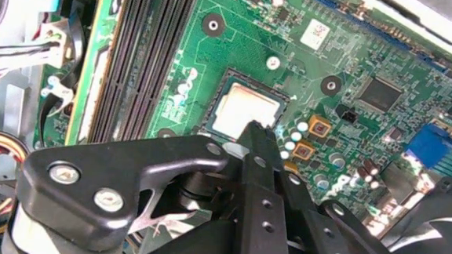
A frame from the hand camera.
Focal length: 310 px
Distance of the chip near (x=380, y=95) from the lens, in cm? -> It's 18.4 cm away.
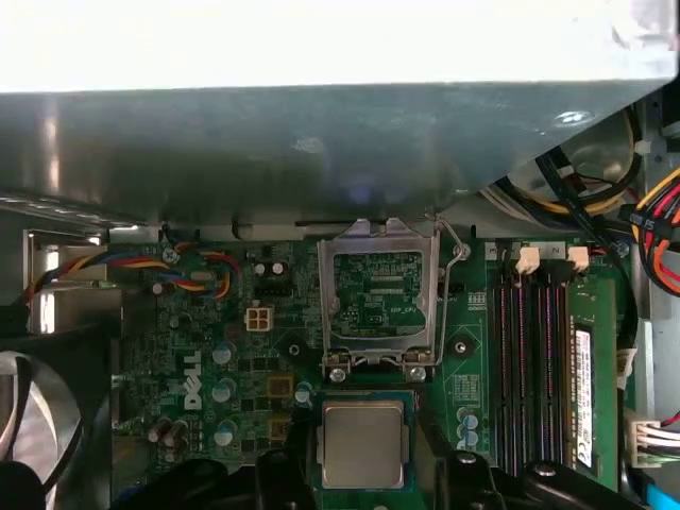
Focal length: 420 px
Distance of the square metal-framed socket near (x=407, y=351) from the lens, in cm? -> It's 18.7 cm away.
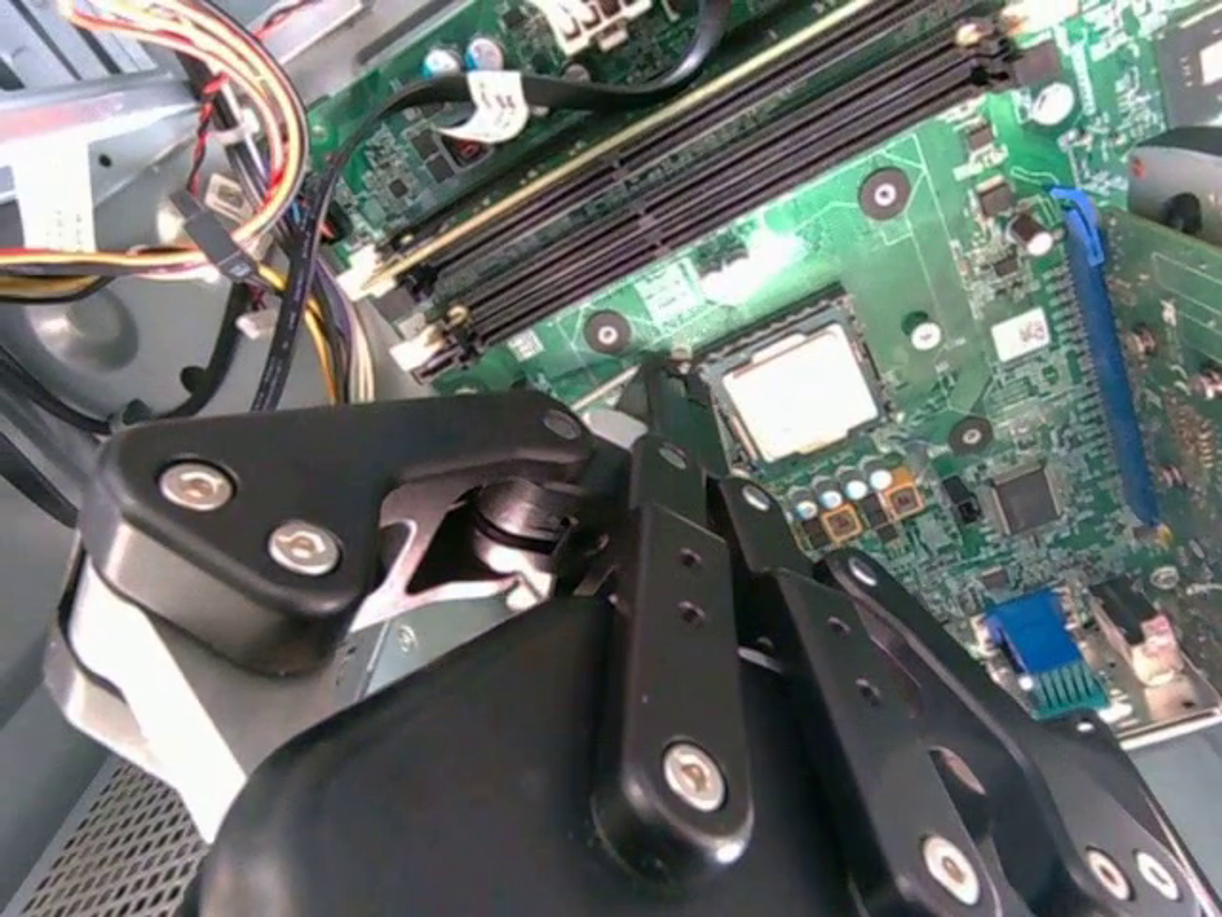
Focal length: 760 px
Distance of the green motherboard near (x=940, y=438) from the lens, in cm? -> It's 21.5 cm away.
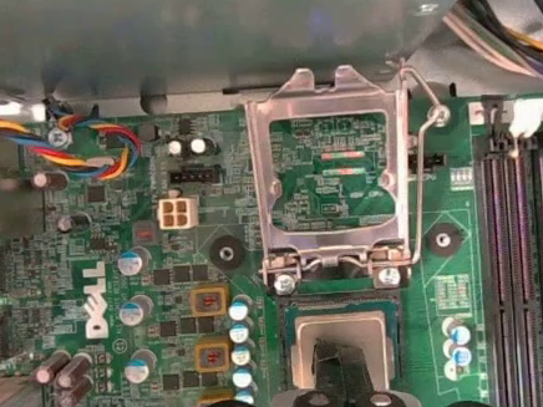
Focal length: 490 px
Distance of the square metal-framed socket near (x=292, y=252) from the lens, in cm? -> It's 16.8 cm away.
